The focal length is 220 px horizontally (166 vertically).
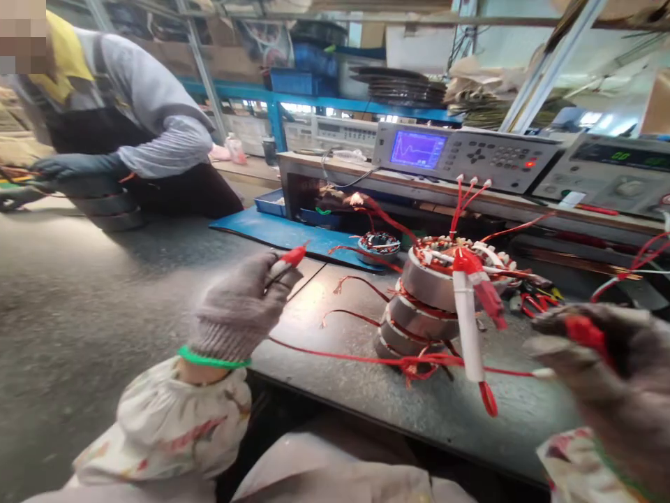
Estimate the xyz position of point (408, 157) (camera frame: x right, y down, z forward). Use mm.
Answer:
(188, -318, 537)

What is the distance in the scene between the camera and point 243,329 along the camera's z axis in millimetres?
203

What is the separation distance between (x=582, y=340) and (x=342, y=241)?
0.588 metres

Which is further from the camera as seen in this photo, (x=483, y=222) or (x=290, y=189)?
(x=290, y=189)

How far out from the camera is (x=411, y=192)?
540 millimetres

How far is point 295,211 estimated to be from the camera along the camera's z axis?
31.71 inches

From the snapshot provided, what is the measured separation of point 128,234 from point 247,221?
1.020ft

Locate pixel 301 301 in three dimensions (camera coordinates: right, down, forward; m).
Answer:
(-0.072, 0.148, 0.504)

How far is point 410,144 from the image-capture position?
0.515 m

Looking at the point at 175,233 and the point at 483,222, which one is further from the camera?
the point at 175,233

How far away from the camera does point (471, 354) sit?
0.155m

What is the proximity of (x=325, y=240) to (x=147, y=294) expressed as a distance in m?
0.433

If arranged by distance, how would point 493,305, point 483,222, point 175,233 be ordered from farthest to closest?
point 175,233
point 483,222
point 493,305

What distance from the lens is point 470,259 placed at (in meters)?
0.168

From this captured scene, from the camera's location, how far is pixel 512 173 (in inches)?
17.19

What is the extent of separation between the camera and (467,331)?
16.1 centimetres

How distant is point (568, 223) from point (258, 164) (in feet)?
5.772

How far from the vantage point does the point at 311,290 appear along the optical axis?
536mm

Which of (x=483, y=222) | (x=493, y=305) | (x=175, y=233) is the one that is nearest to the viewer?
(x=493, y=305)

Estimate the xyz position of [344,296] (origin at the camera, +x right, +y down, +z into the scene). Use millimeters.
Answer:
(24, 145, 531)

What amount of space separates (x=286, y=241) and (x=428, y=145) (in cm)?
50.9

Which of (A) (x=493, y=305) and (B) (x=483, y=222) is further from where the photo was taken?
(B) (x=483, y=222)

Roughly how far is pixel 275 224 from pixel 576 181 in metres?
0.834
